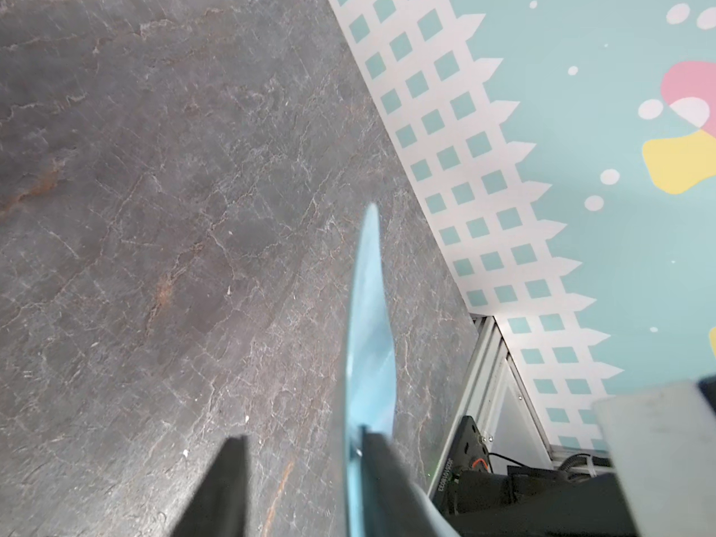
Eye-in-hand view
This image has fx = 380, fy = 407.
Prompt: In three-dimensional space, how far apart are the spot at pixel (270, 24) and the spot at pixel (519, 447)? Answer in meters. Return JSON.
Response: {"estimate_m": 0.701}

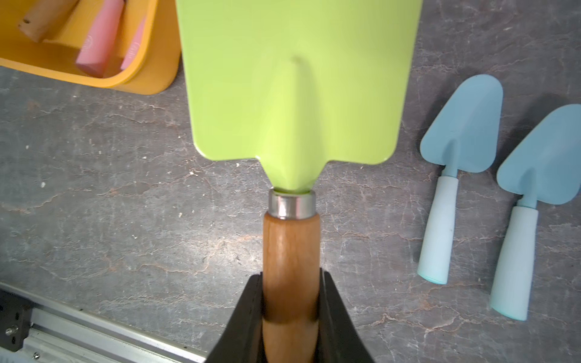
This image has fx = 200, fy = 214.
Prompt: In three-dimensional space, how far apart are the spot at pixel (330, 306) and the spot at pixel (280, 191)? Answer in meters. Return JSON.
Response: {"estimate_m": 0.039}

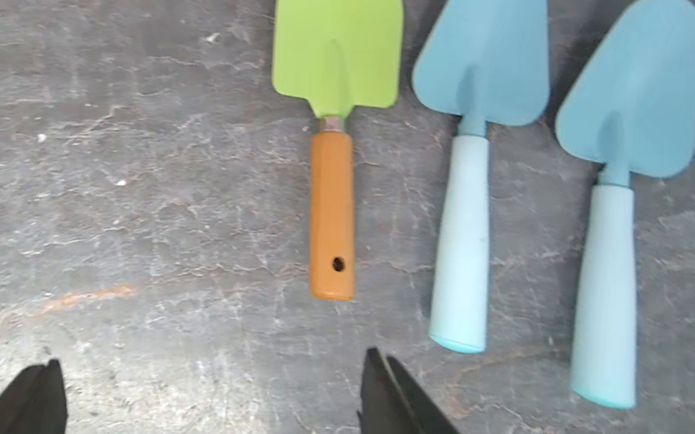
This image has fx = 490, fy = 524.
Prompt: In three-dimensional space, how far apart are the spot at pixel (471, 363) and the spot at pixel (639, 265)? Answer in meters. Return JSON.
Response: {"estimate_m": 0.107}

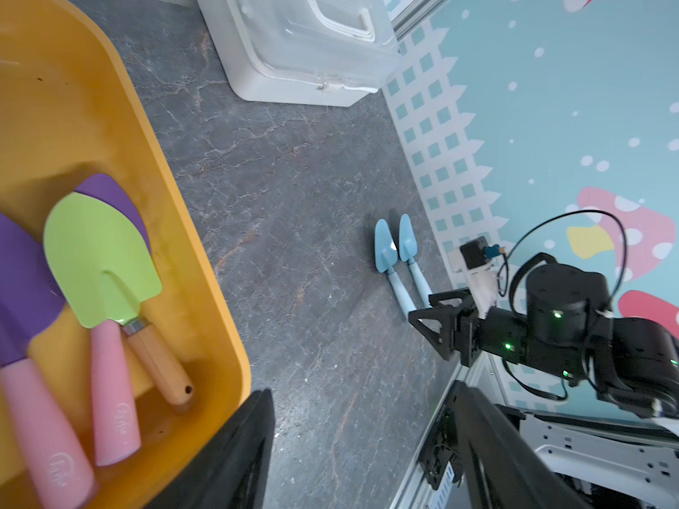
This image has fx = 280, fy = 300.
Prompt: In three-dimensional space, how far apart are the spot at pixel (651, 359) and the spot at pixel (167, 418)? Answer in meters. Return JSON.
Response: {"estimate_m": 0.452}

